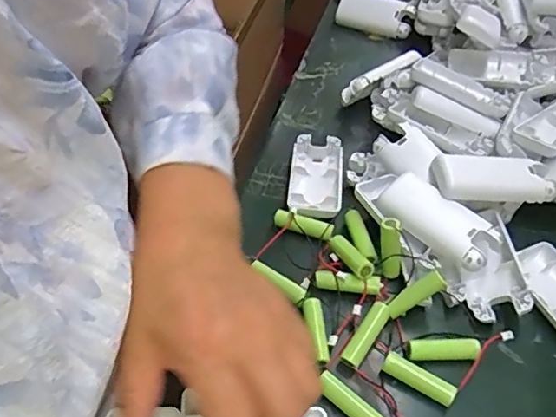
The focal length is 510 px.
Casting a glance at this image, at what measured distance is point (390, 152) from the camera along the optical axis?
0.443 meters

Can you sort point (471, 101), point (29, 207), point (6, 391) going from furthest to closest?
point (471, 101)
point (29, 207)
point (6, 391)

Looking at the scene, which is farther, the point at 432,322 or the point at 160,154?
the point at 432,322

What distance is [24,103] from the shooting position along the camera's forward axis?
0.761 feet

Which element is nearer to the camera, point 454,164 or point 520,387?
point 520,387

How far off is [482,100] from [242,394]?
0.365 m

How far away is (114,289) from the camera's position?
26.6cm

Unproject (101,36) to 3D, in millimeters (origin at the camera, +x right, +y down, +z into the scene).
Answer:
(-87, -84, 261)

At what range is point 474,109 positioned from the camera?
473mm

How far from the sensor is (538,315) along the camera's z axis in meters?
0.377

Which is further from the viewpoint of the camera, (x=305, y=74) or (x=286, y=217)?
(x=305, y=74)

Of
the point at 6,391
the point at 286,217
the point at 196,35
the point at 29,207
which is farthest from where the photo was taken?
the point at 286,217

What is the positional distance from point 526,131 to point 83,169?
1.218 ft

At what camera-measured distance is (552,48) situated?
53.6 centimetres

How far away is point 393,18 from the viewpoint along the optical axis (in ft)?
2.055

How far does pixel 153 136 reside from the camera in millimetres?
320

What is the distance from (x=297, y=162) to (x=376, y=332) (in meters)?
0.181

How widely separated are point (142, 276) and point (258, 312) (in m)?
0.066

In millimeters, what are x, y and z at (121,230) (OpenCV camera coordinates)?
(-84, 12, 277)

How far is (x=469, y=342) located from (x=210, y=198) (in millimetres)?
206

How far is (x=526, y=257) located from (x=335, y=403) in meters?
0.203

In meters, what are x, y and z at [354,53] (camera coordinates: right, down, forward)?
(0.092, -0.184, 0.624)

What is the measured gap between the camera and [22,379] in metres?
0.207
